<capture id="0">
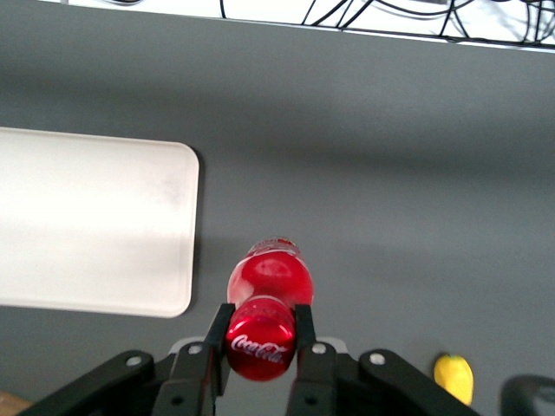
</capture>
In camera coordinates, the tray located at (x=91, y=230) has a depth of 0.51 m.
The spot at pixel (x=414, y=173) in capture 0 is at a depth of 0.51 m.
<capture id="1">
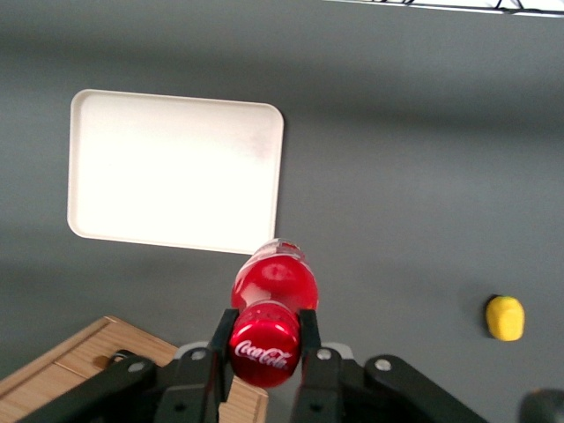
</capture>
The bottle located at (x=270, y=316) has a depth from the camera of 0.12 m.
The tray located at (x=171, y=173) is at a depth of 0.61 m.
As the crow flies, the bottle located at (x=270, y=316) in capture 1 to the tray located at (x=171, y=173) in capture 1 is 0.54 m.
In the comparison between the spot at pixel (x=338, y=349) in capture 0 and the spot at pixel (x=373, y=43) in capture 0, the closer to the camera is the spot at pixel (x=338, y=349) in capture 0.
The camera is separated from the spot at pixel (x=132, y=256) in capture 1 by 0.63 m.
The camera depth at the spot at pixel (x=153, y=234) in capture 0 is 0.51 m.
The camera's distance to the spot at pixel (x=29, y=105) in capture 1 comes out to 0.61 m.
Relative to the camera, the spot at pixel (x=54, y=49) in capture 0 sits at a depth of 0.48 m.
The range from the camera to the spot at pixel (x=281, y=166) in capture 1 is 0.60 m.
